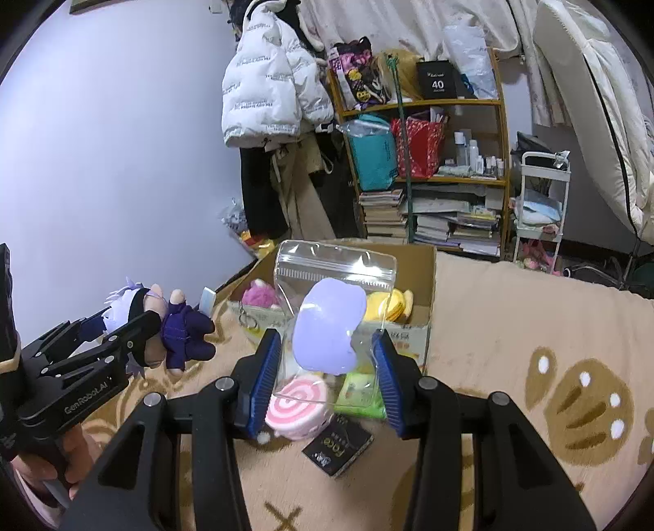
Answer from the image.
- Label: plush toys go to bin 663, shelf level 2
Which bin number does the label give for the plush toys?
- The label gives bin 663 for the plush toys.
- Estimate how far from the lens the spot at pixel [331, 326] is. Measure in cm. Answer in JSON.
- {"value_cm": 10.2}
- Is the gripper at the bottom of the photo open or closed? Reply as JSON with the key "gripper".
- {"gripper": "open"}
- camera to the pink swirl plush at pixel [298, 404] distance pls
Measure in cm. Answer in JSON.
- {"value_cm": 23.9}
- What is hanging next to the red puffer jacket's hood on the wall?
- The puffer jacket is white, not red.
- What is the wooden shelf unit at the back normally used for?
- It is used for storing and organising belongings.
